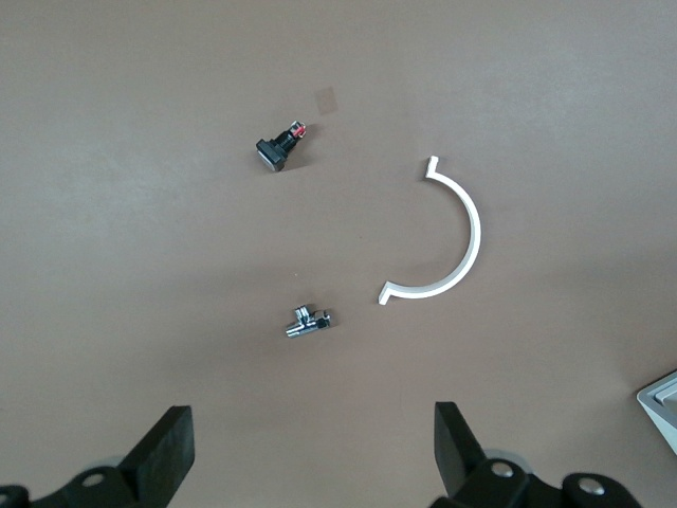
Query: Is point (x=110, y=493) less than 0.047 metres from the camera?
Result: no
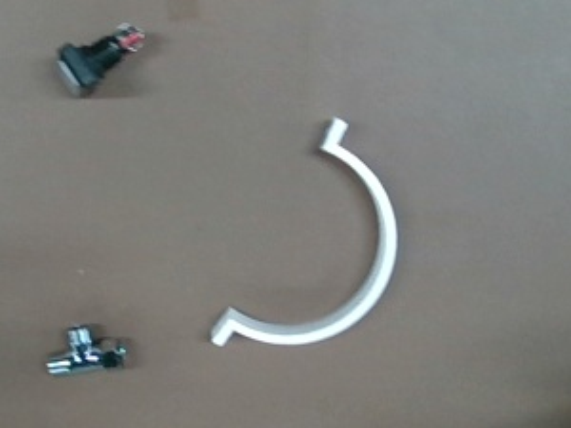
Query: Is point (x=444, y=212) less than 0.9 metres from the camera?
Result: yes
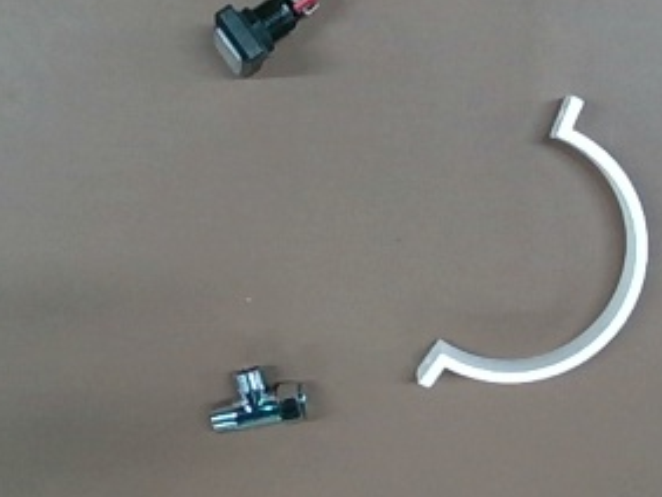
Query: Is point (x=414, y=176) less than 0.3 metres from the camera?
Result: no
